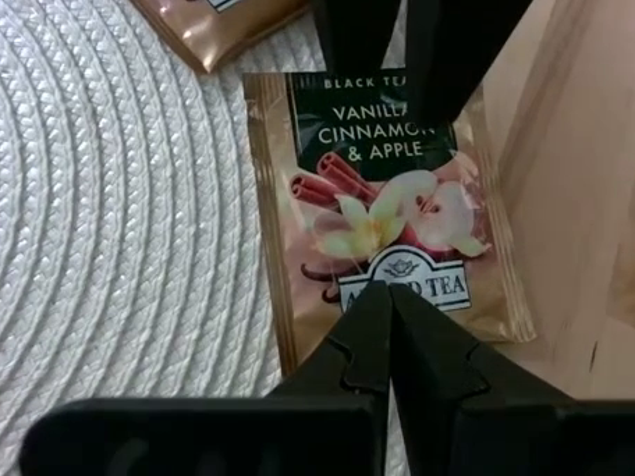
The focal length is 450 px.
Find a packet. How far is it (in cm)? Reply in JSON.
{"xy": [382, 206], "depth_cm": 10.0}
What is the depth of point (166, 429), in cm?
3.5
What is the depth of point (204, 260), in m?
0.100
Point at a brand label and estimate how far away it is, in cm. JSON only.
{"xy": [403, 265], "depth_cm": 9.9}
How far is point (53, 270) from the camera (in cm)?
9.1
